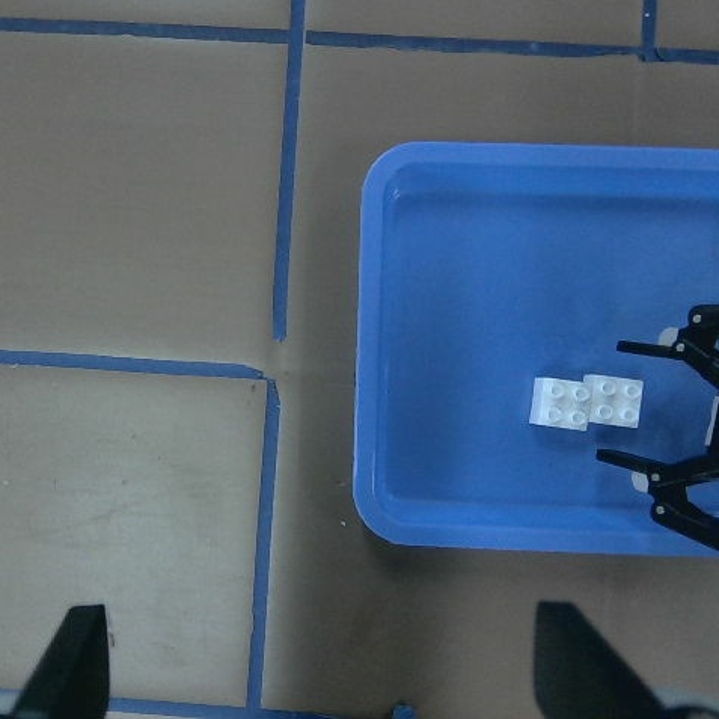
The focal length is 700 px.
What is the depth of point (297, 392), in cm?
49.4
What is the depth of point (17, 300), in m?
0.503
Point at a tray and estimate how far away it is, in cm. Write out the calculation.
Location: (463, 299)
Endpoints: (549, 551), (561, 146)
Span in the image = sqrt((561 - 549)^2 + (551 - 146)^2) = 405 px
Physical span ≈ 26.5 cm
Distance = focal length * physical span / span in the image = 700 * 26.5 / 405 = 45.8 cm
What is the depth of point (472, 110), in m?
0.493
